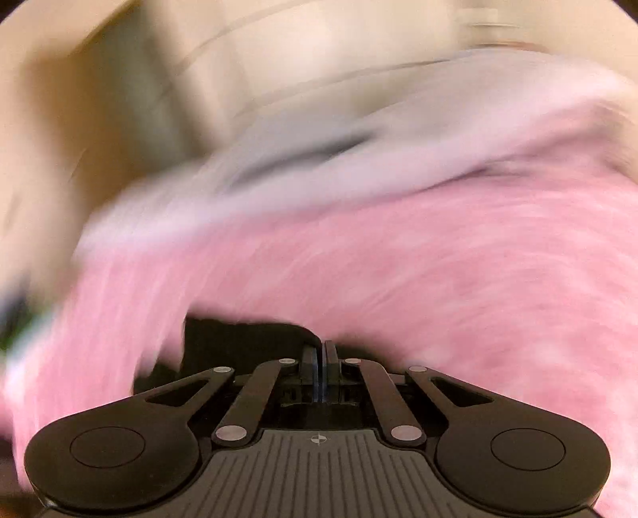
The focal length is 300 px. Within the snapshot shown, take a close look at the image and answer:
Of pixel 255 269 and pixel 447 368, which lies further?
pixel 255 269

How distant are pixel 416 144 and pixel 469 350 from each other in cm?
43.9

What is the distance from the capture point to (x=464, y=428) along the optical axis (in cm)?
5.5

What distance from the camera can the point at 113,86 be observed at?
1444 mm

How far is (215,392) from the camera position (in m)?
0.075

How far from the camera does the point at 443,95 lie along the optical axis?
0.543m

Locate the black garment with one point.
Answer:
(239,343)

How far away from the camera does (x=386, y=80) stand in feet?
5.056

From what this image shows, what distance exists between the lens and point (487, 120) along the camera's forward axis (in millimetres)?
462

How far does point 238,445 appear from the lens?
0.176 feet

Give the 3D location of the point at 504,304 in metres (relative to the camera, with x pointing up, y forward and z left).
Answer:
(-0.027, 0.261, -0.187)

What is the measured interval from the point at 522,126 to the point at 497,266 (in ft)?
1.323

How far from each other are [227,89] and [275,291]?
1.929 meters

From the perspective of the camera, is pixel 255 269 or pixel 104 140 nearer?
pixel 255 269

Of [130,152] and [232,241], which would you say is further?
[130,152]

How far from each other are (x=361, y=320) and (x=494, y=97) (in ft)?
1.693

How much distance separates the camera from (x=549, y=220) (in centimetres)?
33.4

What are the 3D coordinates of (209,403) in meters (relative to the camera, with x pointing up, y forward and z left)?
(-0.034, 0.071, 0.030)
